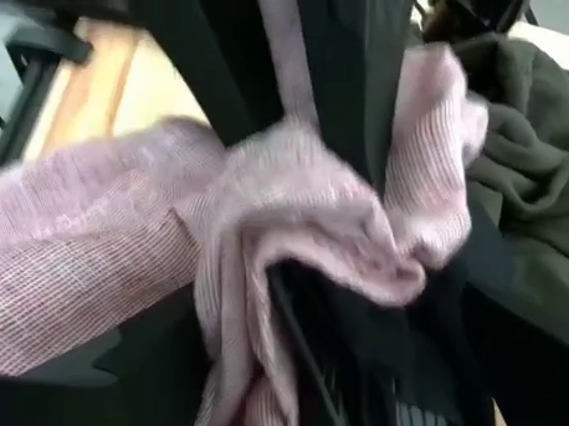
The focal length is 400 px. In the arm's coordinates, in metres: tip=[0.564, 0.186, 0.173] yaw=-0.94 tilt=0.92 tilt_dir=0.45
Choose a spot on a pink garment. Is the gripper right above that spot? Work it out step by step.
Pink garment: at (295, 200)
Where the gripper would land: (347, 295)
Error right in the picture: about -0.023 m
Error up in the picture: about -0.002 m
Picture right, in the arm's axes = (cos(yaw), sin(yaw)) = (cos(-0.94), sin(-0.94)) = (0.590, -0.808)
Picture up, in the arm's axes = (-sin(yaw), cos(yaw)) = (0.808, 0.590)
Move = error right * picture right + error up * picture up = -0.023 * (0.590, -0.808) + (-0.002) * (0.808, 0.590) = (-0.015, 0.017) m
Target = tip + move = (0.564, 0.186) + (-0.015, 0.017) = (0.549, 0.203) m
Distance to move = sqrt((-0.015)^2 + 0.017^2) = 0.023 m
Lined up (within 0.02 m)? 0.023 >= 0.02, so no
